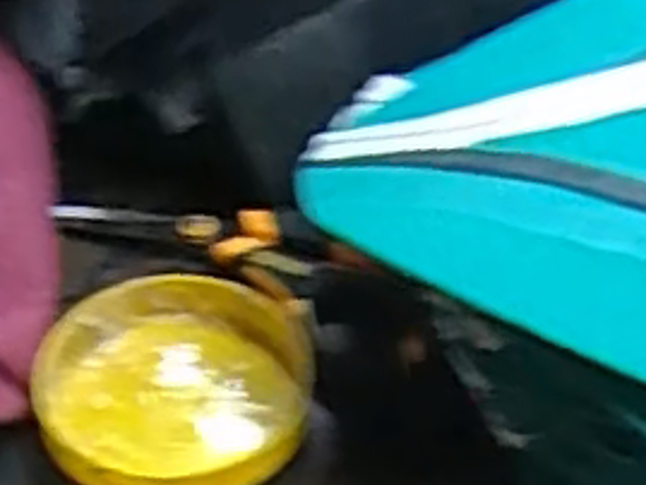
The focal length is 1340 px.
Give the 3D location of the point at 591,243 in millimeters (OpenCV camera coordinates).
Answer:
(77, 0, 390)

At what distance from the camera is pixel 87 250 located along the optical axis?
553mm

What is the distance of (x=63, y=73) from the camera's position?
0.565 meters

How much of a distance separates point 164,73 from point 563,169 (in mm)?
194

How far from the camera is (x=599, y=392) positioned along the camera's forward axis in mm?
370

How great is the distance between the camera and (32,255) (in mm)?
508

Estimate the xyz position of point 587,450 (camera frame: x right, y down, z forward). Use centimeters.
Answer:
(8.5, 6.7, 43.5)

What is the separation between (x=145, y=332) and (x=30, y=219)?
0.204ft

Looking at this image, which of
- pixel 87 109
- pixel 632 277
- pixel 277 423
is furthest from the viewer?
pixel 87 109

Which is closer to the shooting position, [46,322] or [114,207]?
[46,322]

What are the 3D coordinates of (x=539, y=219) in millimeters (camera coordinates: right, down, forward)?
(64, -7, 400)

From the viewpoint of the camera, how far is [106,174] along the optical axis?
56.1 centimetres

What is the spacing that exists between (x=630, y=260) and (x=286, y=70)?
17.8 cm

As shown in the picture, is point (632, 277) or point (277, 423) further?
point (277, 423)

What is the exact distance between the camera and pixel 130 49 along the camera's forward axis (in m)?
0.546

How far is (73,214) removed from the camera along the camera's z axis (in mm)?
566

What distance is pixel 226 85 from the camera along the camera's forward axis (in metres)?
0.516

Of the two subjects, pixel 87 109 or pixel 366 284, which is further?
pixel 87 109

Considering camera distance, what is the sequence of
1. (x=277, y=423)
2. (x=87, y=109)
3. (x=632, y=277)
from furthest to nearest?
1. (x=87, y=109)
2. (x=277, y=423)
3. (x=632, y=277)

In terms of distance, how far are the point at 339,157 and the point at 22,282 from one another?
0.441 feet

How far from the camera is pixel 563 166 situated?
418mm

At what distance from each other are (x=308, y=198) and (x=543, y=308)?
0.091 m

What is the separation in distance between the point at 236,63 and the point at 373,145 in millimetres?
84
